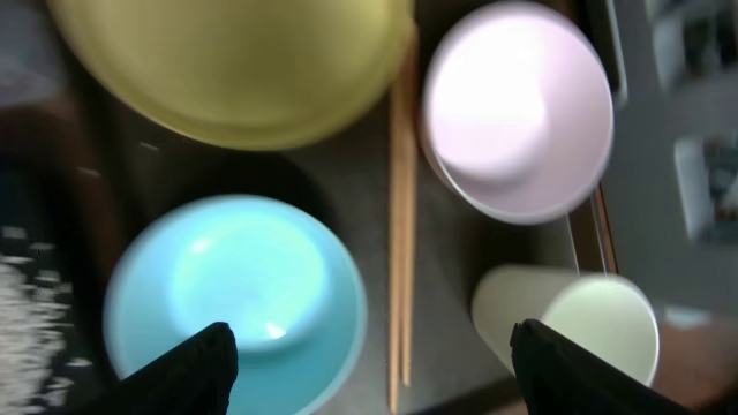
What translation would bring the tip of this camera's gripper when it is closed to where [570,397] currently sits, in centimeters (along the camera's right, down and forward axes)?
(3.9, 0.2, -2.4)

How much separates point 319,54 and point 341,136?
52mm

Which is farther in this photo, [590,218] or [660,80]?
[590,218]

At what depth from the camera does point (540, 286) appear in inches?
8.06

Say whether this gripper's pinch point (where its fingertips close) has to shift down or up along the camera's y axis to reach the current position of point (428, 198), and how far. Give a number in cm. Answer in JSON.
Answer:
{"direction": "up", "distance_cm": 4.0}

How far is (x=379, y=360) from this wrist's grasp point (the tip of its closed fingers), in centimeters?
16.9

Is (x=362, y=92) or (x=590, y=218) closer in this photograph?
(x=362, y=92)

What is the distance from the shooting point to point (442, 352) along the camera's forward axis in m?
0.26

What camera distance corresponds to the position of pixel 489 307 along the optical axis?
234 mm

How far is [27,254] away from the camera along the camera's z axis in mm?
203

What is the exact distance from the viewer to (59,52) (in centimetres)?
20.1

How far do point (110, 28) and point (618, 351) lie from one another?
33.4 centimetres

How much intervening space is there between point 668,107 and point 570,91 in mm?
56

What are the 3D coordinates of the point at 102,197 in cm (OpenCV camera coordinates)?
(-15.3, -0.6, 21.0)

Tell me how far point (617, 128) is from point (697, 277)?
0.11 metres

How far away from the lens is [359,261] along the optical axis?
0.800ft

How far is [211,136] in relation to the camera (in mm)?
217

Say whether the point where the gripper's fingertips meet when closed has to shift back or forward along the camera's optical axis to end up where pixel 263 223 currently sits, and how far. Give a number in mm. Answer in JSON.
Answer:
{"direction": "forward", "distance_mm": 127}

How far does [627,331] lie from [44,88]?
344 millimetres

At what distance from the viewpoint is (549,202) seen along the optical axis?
222 millimetres

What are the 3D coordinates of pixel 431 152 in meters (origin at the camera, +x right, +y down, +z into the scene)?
(0.035, -0.033, 0.220)

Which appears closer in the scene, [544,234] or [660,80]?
[660,80]

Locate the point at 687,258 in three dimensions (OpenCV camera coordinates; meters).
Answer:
(0.202, 0.032, 0.237)

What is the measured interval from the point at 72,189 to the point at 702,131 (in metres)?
0.36

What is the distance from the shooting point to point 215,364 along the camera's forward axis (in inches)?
3.42
